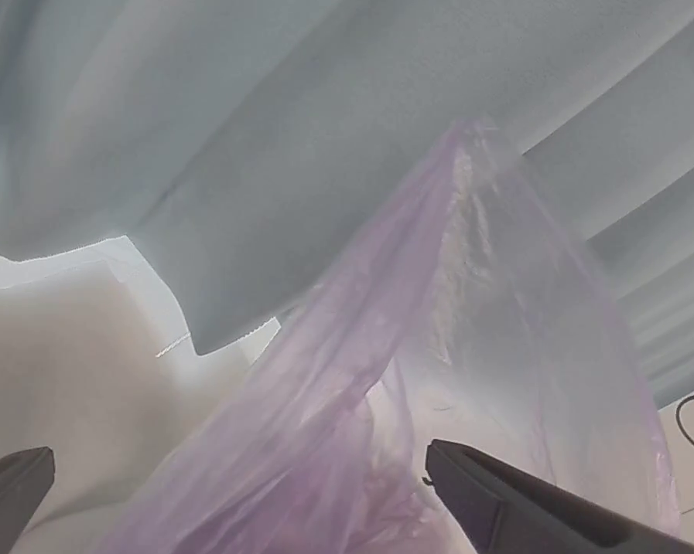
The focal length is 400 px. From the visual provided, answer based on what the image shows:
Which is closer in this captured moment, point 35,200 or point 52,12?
point 52,12

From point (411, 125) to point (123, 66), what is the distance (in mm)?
173

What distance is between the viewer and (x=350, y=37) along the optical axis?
0.767ft

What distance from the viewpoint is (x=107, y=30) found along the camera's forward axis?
0.149m

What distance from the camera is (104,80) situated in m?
0.171

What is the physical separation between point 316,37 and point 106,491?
1.275 ft

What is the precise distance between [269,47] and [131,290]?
272mm

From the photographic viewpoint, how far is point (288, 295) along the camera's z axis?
327 mm

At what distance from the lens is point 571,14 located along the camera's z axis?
0.199 metres

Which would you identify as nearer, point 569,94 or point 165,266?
point 569,94

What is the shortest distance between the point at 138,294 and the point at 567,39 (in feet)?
1.333

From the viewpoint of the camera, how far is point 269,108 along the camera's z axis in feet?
0.862

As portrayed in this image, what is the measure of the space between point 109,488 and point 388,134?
1.157ft

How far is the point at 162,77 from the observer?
0.658 ft

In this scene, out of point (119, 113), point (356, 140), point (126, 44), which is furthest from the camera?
point (356, 140)

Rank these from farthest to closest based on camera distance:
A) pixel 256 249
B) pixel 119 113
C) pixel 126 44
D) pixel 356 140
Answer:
pixel 256 249 > pixel 356 140 > pixel 119 113 > pixel 126 44

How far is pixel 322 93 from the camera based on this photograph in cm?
25.1

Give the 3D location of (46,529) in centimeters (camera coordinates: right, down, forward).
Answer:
(-21.2, 20.1, 21.8)

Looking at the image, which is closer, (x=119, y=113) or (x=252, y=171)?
(x=119, y=113)

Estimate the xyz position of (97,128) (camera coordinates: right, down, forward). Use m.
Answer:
(-0.149, -0.092, 0.203)

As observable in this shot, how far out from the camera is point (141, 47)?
0.550 feet

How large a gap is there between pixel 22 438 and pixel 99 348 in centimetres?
11.4

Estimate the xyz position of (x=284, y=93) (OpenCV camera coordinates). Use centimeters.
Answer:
(-3.8, -12.5, 25.6)
